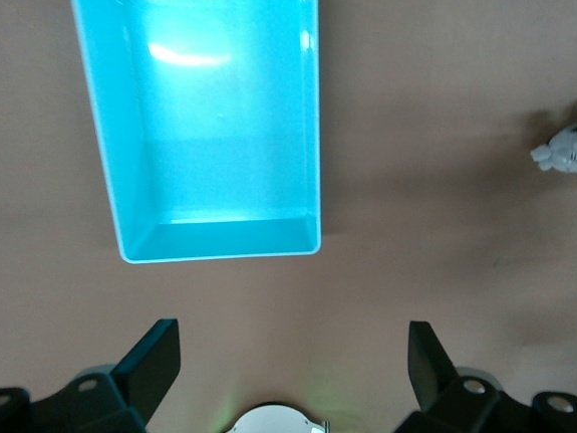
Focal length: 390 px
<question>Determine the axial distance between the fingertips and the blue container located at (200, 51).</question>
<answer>Around 35.0 centimetres.</answer>
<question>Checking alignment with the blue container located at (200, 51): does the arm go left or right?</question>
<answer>Left.</answer>
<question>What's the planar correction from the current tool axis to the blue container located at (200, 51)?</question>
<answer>14.1 centimetres left / 21.7 centimetres up.</answer>
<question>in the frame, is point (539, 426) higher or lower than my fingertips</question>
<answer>Lower.</answer>
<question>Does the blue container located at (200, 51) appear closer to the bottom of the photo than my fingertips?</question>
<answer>No.</answer>
